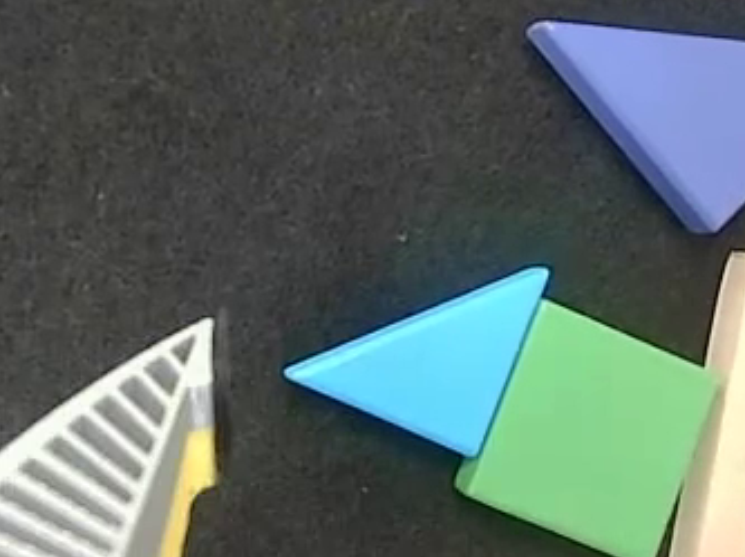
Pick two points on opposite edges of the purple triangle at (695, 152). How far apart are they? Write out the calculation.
Real size ≈ 3.3 cm
Opposite edges: (688, 228), (707, 36)
Size in pixels = √((707 - 688)² + (228 - 36)²) = 193 px
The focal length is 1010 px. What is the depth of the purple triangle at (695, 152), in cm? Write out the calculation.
Distance from the camera = focal length × real size / size in pixels = 1010 × 3.3 / 193 = 17.3 cm
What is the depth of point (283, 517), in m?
0.168
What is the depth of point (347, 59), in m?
0.173
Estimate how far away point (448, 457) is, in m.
0.172
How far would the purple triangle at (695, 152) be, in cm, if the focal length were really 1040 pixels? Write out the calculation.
Distance from the camera = focal length × real size / size in pixels = 1040 × 3.3 / 193 = 17.8 cm
